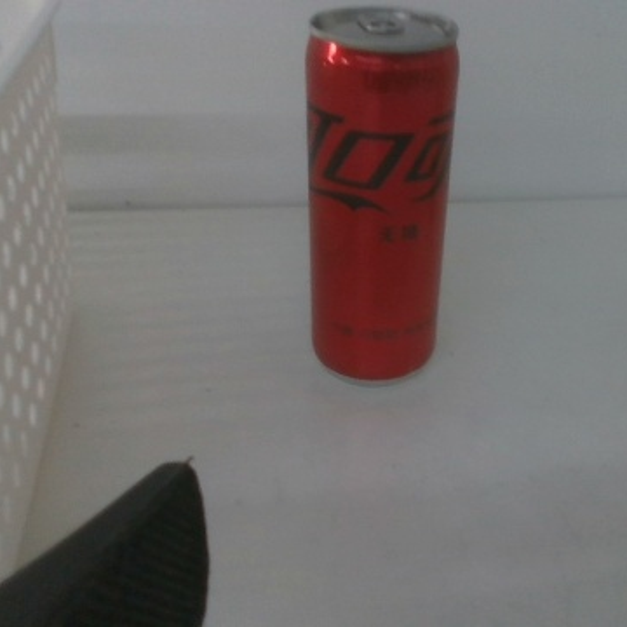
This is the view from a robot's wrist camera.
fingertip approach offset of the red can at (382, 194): 18 centimeters
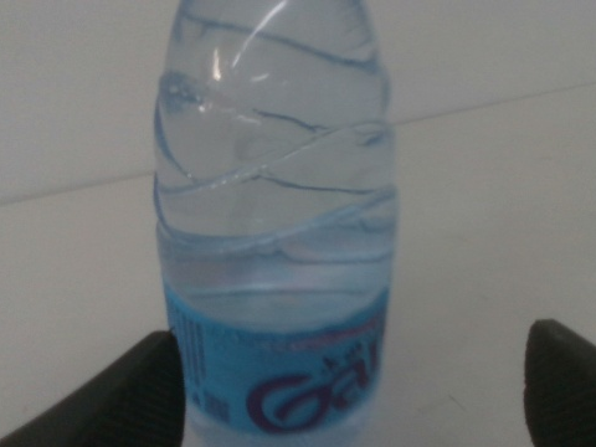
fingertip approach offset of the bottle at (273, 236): 17 centimeters
